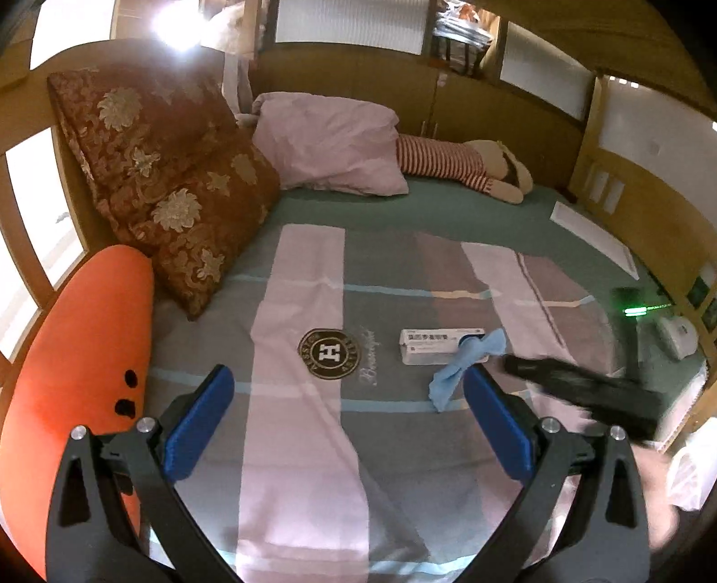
What's the range from the camera to the spot at pixel 458,504? Reply in plain English.
Answer: That's 22.2 cm.
I want to know how far the spot at pixel 228,74 is from the camera. Reply in plain English.
Answer: Around 67.0 cm.
Depth-wise, which is further back, the spot at pixel 258,269 or the spot at pixel 370,423? Reply in plain English.
Answer: The spot at pixel 258,269, by depth.
how far apart the spot at pixel 258,269 and the spot at pixel 370,423
Reply in plain English.
Answer: 31.7 cm
